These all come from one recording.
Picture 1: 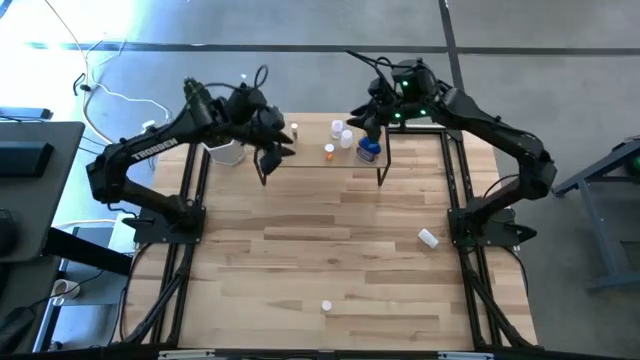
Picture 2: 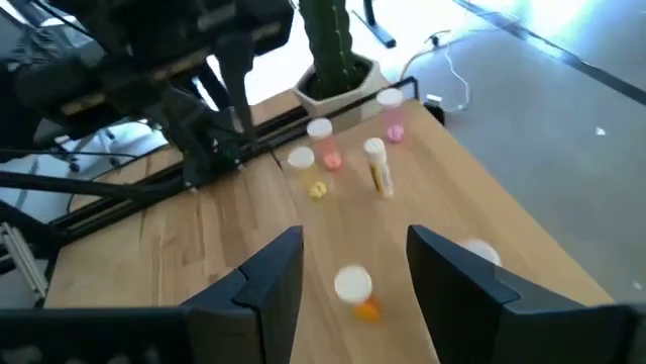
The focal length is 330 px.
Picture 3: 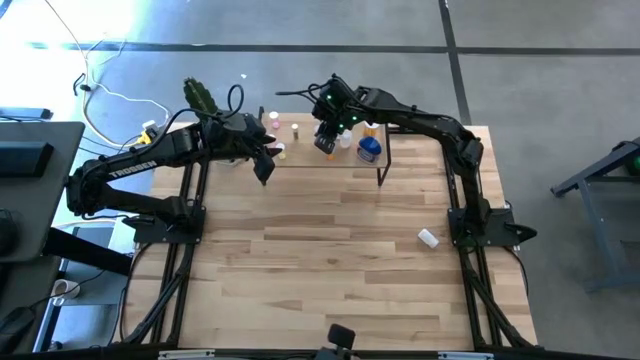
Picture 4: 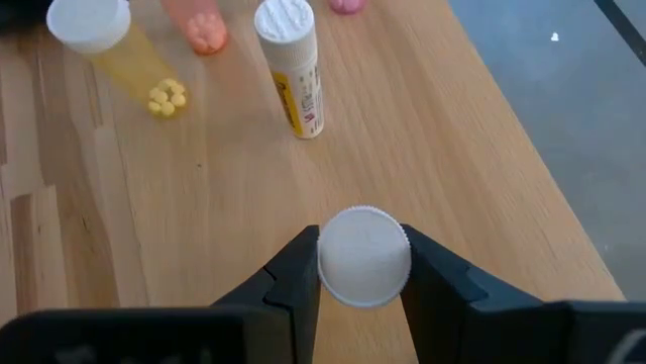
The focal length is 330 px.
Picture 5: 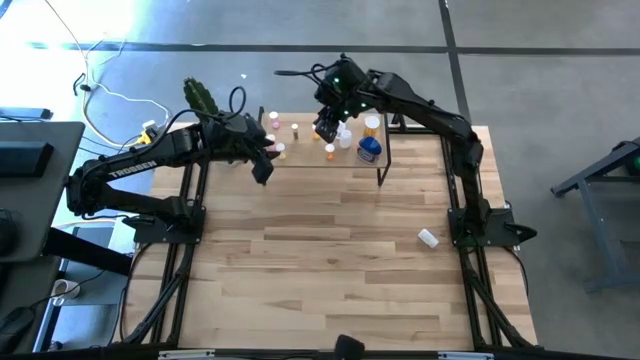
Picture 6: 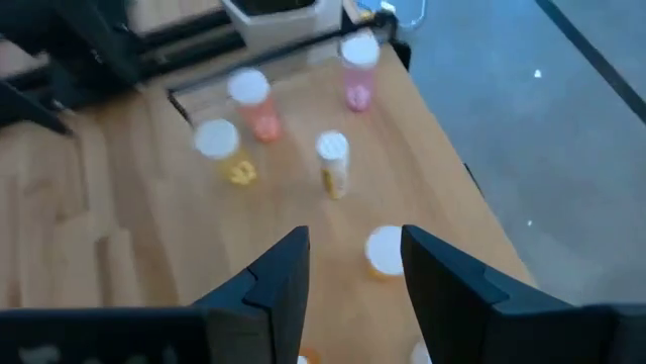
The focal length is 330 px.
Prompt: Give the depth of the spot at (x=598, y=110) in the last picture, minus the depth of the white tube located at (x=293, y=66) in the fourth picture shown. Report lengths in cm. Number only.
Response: 130.5

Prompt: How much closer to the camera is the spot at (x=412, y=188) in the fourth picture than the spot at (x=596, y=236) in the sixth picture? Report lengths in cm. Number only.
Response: 106.3

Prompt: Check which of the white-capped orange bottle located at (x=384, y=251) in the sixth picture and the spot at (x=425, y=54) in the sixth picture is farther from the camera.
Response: spot at (x=425, y=54) in the sixth picture

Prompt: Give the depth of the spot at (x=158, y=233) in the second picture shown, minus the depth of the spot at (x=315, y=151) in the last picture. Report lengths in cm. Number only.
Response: 34.4

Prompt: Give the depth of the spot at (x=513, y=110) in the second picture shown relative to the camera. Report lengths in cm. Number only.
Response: 168.4

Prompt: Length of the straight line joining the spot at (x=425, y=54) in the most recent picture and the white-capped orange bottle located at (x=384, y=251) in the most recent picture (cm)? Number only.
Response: 158.7

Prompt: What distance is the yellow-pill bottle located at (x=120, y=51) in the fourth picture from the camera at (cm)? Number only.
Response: 12.4

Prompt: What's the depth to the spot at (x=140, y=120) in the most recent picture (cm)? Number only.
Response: 46.6

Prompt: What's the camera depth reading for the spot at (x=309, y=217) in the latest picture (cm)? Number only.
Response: 25.0

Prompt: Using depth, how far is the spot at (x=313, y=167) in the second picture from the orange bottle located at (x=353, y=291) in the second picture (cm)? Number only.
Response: 14.3

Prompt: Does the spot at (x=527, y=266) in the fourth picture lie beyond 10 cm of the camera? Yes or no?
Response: yes

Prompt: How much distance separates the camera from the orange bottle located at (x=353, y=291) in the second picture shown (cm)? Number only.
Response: 23.0

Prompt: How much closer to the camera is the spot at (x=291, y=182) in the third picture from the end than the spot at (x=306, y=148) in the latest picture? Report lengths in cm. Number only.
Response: 11.2

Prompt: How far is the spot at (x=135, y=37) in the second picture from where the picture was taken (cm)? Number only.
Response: 22.2

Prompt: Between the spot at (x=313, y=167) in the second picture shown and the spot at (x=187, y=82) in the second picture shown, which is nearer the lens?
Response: spot at (x=187, y=82) in the second picture shown

